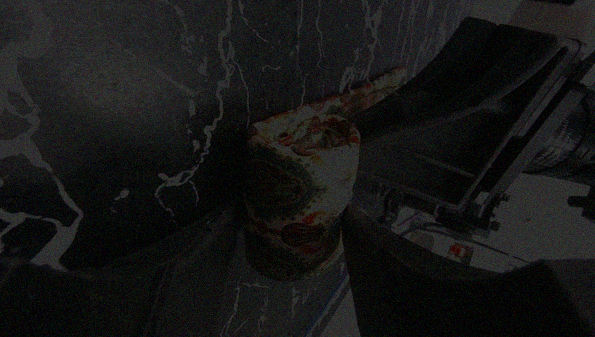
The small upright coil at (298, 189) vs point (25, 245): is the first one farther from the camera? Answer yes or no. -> yes
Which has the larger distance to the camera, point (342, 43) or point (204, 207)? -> point (342, 43)
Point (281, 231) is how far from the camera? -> roughly 5.1 inches
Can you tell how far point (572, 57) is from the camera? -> roughly 5.5 inches
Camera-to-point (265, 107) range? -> roughly 5.8 inches
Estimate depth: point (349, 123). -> roughly 5.9 inches
